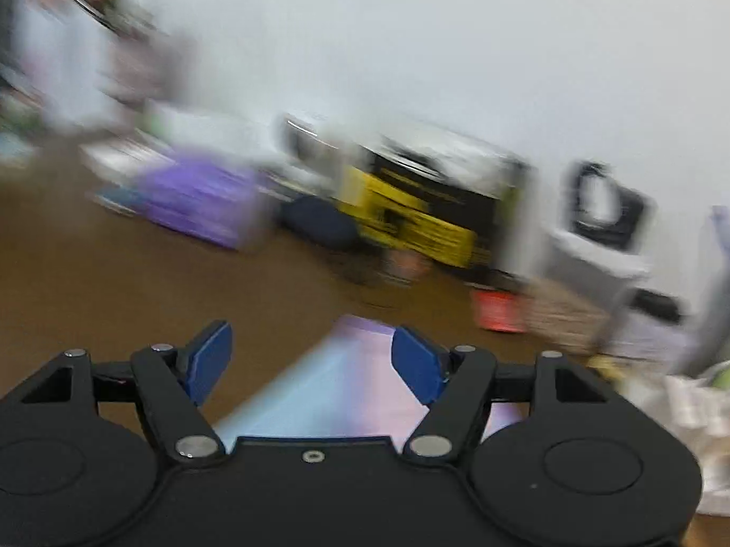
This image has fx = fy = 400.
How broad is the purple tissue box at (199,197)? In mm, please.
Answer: Somewhere near 91mm.
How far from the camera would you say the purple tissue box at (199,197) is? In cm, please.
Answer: Its depth is about 42.5cm.
